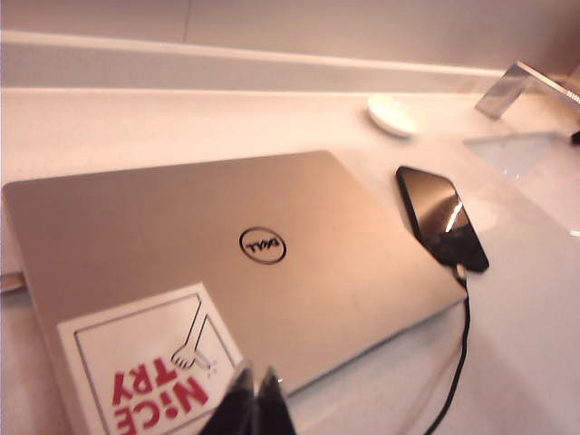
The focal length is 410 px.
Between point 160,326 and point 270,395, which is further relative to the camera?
point 160,326

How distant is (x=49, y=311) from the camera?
24.3cm

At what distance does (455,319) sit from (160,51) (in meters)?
0.423

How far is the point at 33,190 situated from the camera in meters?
0.303

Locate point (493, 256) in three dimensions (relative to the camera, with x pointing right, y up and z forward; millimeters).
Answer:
(226, -44, 478)

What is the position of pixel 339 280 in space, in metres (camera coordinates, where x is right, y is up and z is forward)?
(0.034, -0.051, 0.340)

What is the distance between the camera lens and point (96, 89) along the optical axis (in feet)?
1.501

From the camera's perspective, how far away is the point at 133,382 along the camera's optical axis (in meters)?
0.230

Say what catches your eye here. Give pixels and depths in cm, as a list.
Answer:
- metal faucet [521, 88]: 79.2 cm
- white sink [535, 163]: 74.5 cm
- round logo [263, 246]: 34.0 cm
- small white dish [396, 115]: 67.5 cm
- closed silver laptop [227, 263]: 31.4 cm

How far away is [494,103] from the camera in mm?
840

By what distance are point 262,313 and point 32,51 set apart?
34.3 cm

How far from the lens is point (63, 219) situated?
0.293 metres

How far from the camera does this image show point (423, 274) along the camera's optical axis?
381mm

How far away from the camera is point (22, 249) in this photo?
0.872ft

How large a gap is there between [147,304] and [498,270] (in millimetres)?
378

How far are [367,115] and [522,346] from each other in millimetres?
402

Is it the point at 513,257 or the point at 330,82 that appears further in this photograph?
the point at 330,82

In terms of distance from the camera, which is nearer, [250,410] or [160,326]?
[250,410]
